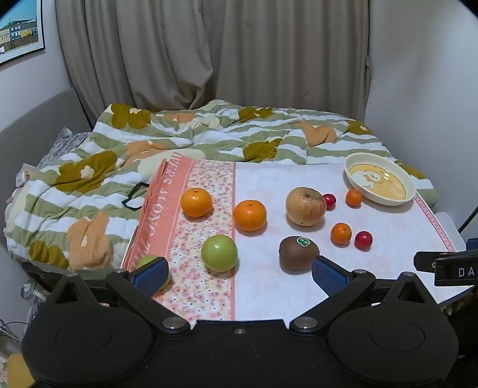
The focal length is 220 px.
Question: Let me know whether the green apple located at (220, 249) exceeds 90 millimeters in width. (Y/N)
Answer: N

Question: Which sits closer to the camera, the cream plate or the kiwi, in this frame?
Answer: The kiwi

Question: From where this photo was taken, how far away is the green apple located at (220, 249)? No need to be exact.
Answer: About 308 millimeters

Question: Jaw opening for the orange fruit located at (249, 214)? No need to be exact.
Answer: About 56 millimeters

